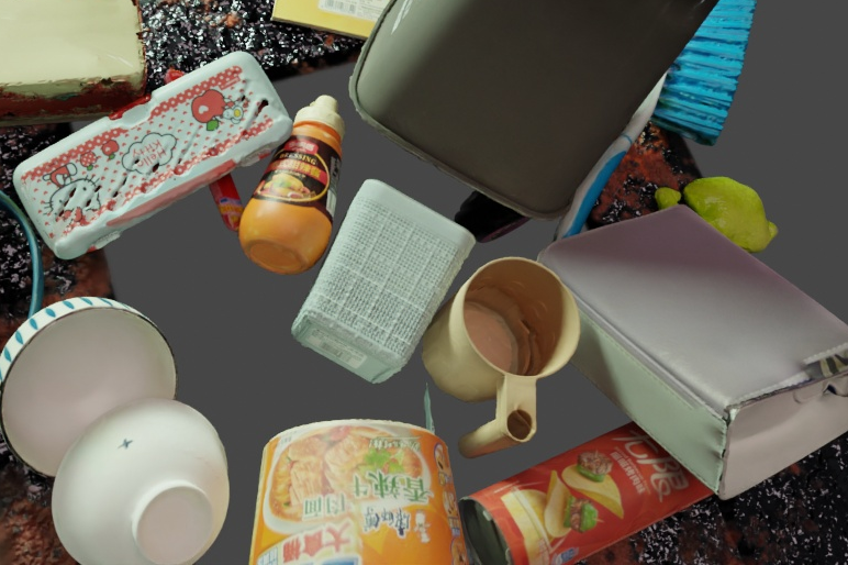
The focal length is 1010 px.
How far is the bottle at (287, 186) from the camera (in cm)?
76.4
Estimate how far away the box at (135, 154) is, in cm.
73.8
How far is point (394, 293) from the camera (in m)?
0.678
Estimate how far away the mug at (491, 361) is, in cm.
70.8
